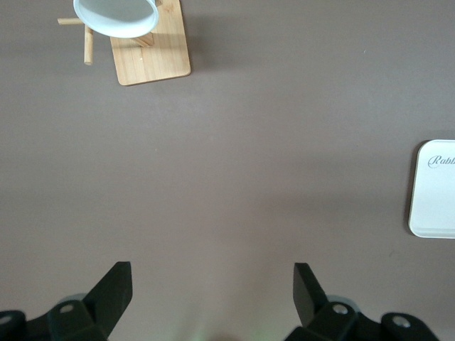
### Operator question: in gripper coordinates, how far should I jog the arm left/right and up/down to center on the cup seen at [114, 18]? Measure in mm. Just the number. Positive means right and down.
-145, -253

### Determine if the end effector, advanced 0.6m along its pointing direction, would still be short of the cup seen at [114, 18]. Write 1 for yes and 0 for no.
0

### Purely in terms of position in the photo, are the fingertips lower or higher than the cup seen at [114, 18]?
lower

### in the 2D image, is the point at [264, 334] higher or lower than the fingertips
lower

